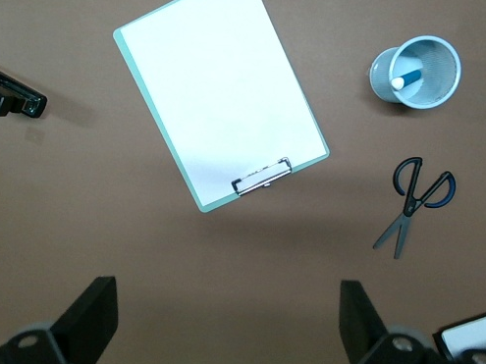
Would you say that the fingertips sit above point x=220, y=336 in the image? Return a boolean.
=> true
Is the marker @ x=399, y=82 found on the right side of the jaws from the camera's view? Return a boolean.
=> true
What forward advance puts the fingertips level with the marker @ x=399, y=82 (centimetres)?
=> 30.6 centimetres
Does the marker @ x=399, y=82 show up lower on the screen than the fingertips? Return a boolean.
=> false
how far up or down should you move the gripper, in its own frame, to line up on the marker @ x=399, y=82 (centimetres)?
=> up: 10.7 centimetres
